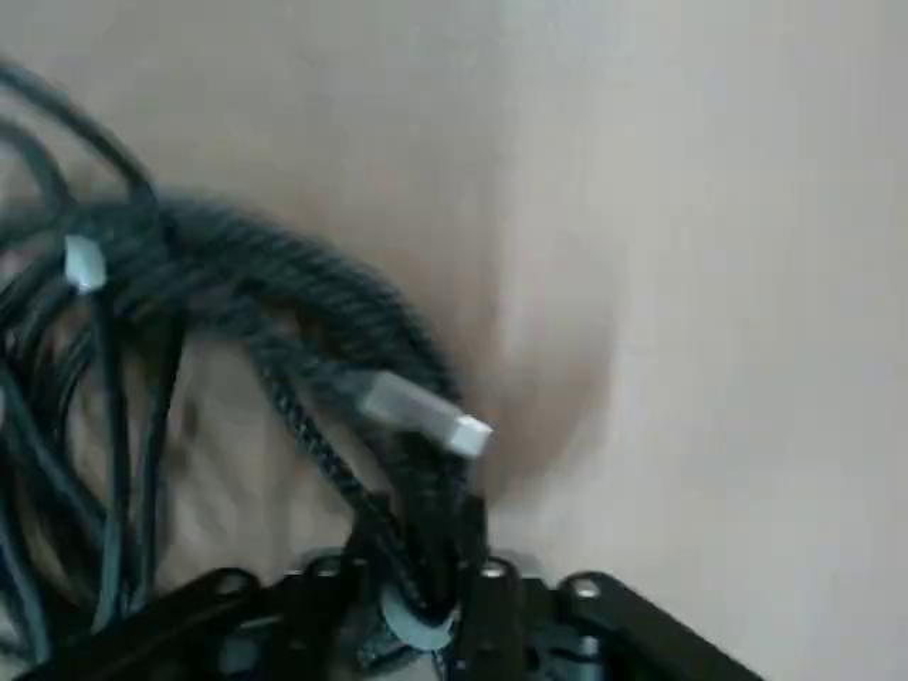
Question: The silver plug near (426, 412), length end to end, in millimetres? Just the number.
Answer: 28

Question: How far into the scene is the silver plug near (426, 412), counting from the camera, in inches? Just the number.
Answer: 4.7

